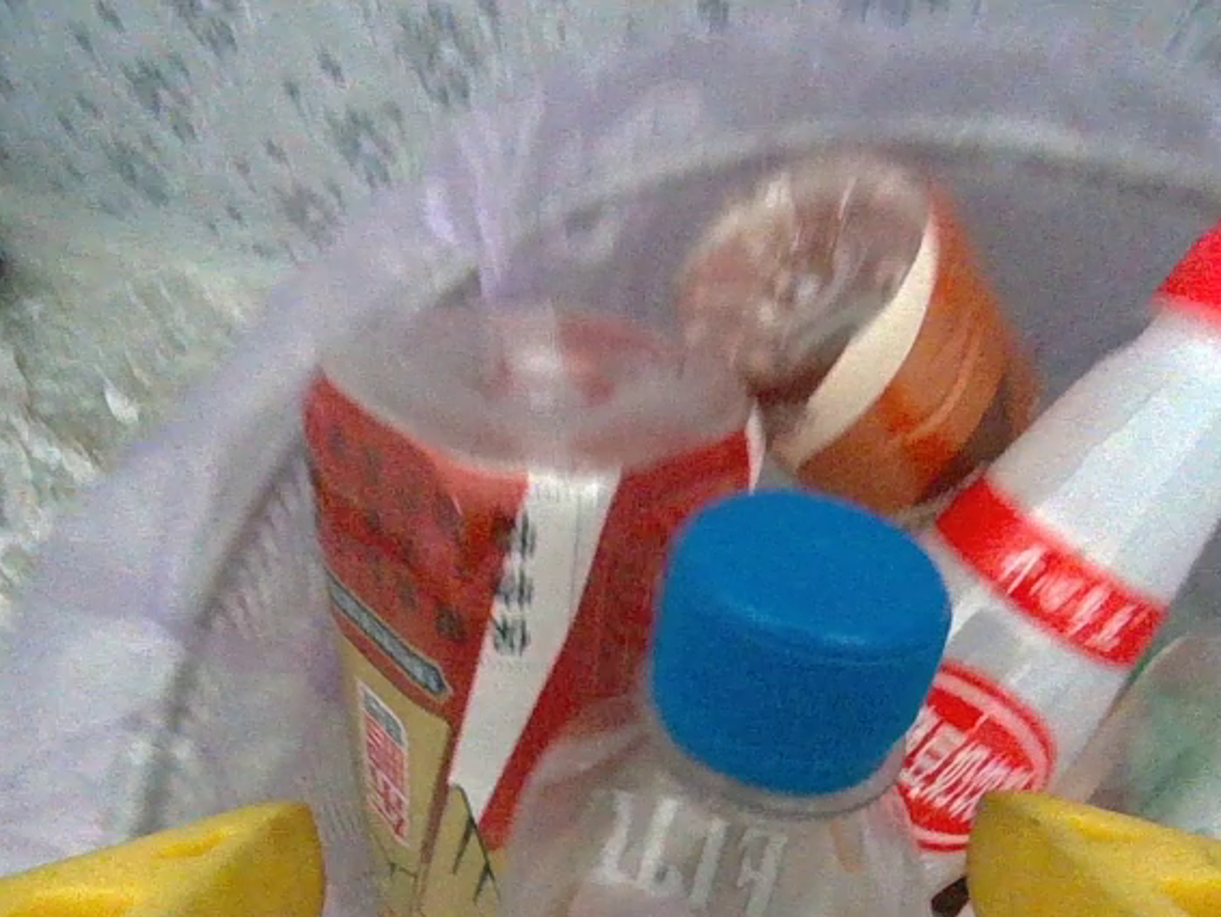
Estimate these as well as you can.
For a two-finger grasp, how wide is the blue cap? about 0.027 m
From this vantage point, how far off is the blue cap? about 0.078 m
